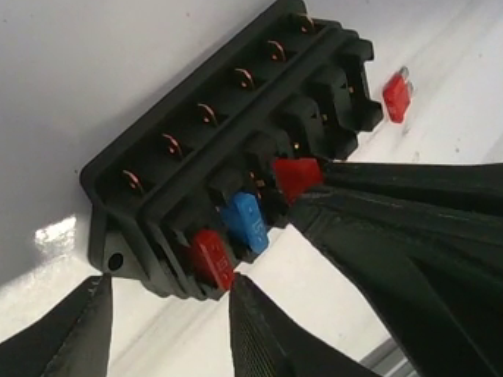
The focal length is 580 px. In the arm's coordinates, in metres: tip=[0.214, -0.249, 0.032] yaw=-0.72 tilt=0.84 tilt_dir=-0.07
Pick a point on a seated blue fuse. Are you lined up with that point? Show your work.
Seated blue fuse: at (244, 217)
Where the gripper would land if lowered straight down: (117, 263)
Offset right in the picture ≈ 0.022 m
Offset up in the picture ≈ 0.016 m
Picture right, in the arm's axes = (cos(yaw), sin(yaw)) = (cos(-0.72), sin(-0.72)) = (0.752, -0.659)
Picture up, in the arm's axes = (-sin(yaw), cos(yaw)) = (0.659, 0.752)
Move = offset right * picture right + offset up * picture up = 0.022 * (0.752, -0.659) + 0.016 * (0.659, 0.752) = (0.027, -0.002) m
Target = tip + move = (0.214, -0.249) + (0.027, -0.002) = (0.241, -0.251) m
Distance to move = sqrt(0.027^2 + (-0.002)^2) = 0.027 m
Lined up (within 0.02 m)? 0.027 >= 0.02, so no
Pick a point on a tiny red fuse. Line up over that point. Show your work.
Tiny red fuse: at (396, 93)
Where the gripper would land if lowered straight down: (117, 263)
Offset right in the picture ≈ 0.154 m
Offset up in the picture ≈ 0.025 m
Picture right, in the arm's axes = (cos(yaw), sin(yaw)) = (cos(-0.72), sin(-0.72)) = (0.752, -0.659)
Picture up, in the arm's axes = (-sin(yaw), cos(yaw)) = (0.659, 0.752)
Move = offset right * picture right + offset up * picture up = 0.154 * (0.752, -0.659) + 0.025 * (0.659, 0.752) = (0.132, -0.083) m
Target = tip + move = (0.214, -0.249) + (0.132, -0.083) = (0.346, -0.332) m
Distance to move = sqrt(0.132^2 + (-0.083)^2) = 0.156 m
Lined up before the move (within 0.02 m)? 0.156 >= 0.02, so no
